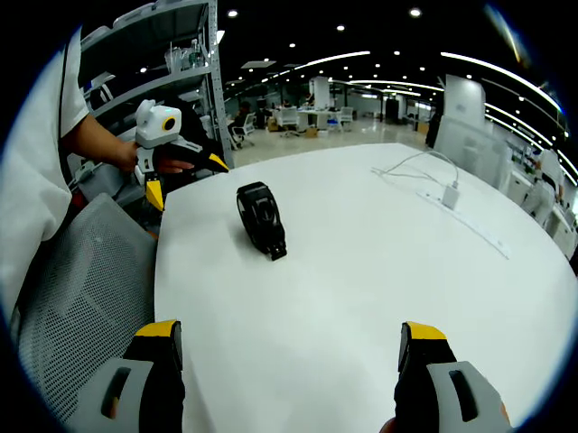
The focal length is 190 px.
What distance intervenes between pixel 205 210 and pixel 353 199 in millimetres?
319

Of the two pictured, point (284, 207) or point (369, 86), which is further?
point (369, 86)

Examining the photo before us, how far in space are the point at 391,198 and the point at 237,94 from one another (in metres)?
5.99

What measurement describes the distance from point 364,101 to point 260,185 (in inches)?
238.04

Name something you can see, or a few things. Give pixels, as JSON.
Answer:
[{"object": "grey mesh chair", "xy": [77, 288]}]

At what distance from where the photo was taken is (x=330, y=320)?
176 millimetres

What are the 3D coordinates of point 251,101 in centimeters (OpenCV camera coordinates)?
(-114.3, -375.2, 460.1)

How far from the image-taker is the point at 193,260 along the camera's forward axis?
27.5cm

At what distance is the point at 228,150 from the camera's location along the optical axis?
1.01 metres

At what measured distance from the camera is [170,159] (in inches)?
10.97

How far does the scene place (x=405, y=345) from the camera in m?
0.07

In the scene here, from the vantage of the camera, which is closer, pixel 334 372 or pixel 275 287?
pixel 334 372

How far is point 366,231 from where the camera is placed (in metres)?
0.28

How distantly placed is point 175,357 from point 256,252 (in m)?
0.22

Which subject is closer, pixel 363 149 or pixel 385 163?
pixel 385 163

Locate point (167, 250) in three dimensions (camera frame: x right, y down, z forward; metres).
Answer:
(-0.227, 0.038, 0.299)

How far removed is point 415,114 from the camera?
390.8cm

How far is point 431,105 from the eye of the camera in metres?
3.31
